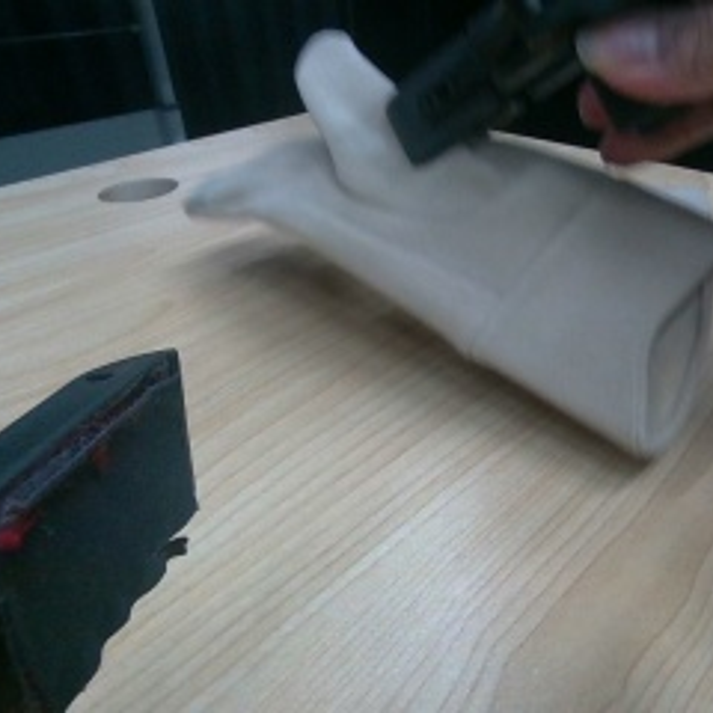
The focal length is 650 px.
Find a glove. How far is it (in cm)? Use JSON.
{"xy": [551, 265], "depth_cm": 20.0}
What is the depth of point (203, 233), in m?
0.352
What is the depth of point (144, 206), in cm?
39.3
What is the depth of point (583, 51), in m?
0.161
